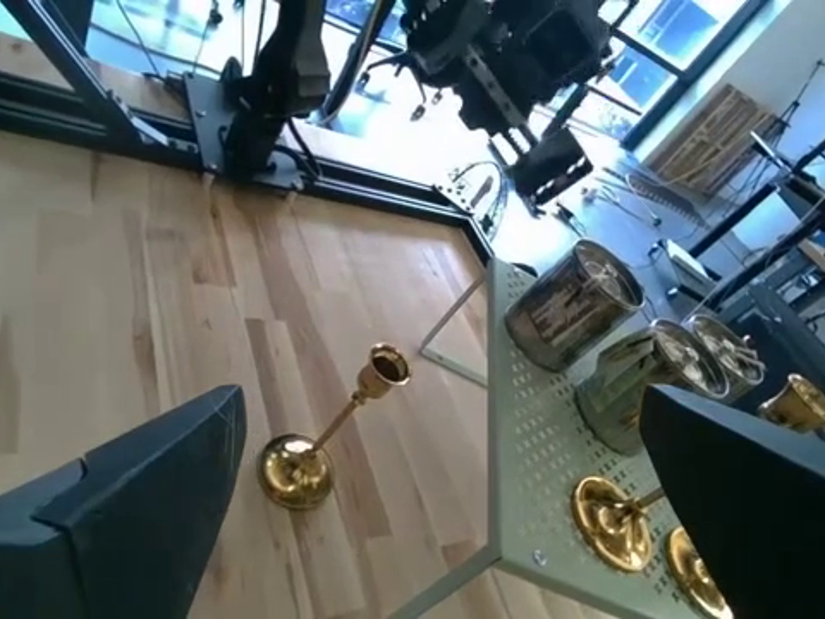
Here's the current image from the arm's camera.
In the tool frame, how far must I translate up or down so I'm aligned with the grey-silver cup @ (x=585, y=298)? Down 8.8 cm.
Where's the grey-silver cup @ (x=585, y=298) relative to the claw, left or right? Right.
